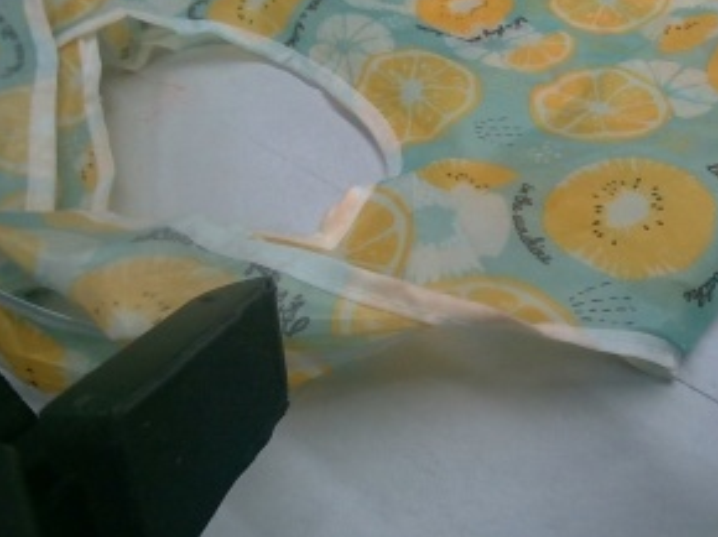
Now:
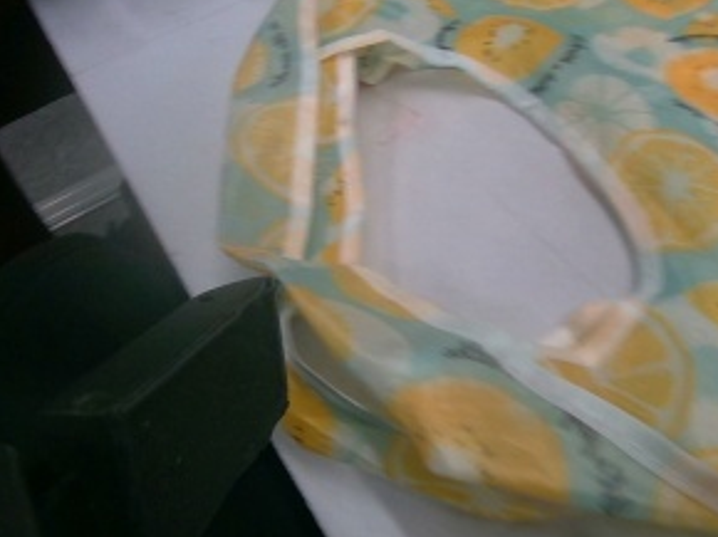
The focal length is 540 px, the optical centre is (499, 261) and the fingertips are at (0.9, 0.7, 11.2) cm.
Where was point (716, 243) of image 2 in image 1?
[448, 129]
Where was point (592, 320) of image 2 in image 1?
[334, 212]
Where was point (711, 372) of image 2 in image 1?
[433, 225]
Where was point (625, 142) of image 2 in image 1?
[366, 66]
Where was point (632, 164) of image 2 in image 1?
[375, 83]
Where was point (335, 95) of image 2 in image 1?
[80, 77]
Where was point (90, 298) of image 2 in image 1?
out of view
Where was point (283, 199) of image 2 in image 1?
[18, 174]
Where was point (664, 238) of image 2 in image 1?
[404, 137]
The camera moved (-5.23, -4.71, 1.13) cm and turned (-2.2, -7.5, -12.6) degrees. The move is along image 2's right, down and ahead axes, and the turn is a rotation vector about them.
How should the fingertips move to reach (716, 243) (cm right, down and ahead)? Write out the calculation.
Same point in image 1: (448, 129)
Lens distortion: small
With the camera's turn undone = (448, 129) rotated by (2.2, 7.5, 12.6) degrees = (551, 107)
Disparity in x = 551 - 716 = -165 px
Pixels from centre = 551 - 499 = 52 px
Depth = (focal length * move right - pixels from centre * move ahead) / disparity = (540 * (-5.23) - 52 * 1.13) / (-165) = (-2824.2 - 58.76) / (-165) = -2882.96 / (-165) = 17.5 cm
Right of the camera = (x - centre x) * depth / focal length = (716 - 499) * 17.5 / 540 = 7.0 cm
Down from the camera = (y - centre y) * depth / focal length = (243 - 261) * 17.5 / 540 = -0.6 cm
From the fingertips = (right, down, depth) - fingertips = (7.0, -0.6, 17.5) - (0.9, 0.7, 11.2) = (6.1, -1.3, 6.3) cm
Would closing now pinch that exact spot? no
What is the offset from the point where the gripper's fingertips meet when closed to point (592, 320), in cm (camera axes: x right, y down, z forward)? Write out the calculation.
Same point in image 1: (334, 212)
Lens distortion: small
With the camera's turn undone = (334, 212) rotated by (2.2, 7.5, 12.6) degrees = (424, 166)
Disparity in x = 424 - 592 = -168 px
Pixels from centre = 424 - 499 = -75 px
Depth = (focal length * move right - pixels from centre * move ahead) / disparity = (540 * (-5.23) - (-75) * 1.13) / (-168) = (-2824.2 - (-84.75)) / (-168) = -2739.45 / (-168) = 16.3 cm
Right of the camera = (x - centre x) * depth / focal length = (592 - 499) * 16.3 / 540 = 2.8 cm
Down from the camera = (y - centre y) * depth / focal length = (320 - 261) * 16.3 / 540 = 1.8 cm
From the fingertips = (right, down, depth) - fingertips = (2.8, 1.8, 16.3) - (0.9, 0.7, 11.2) = (1.9, 1.1, 5.1) cm
Would closing now pinch that exact spot? no
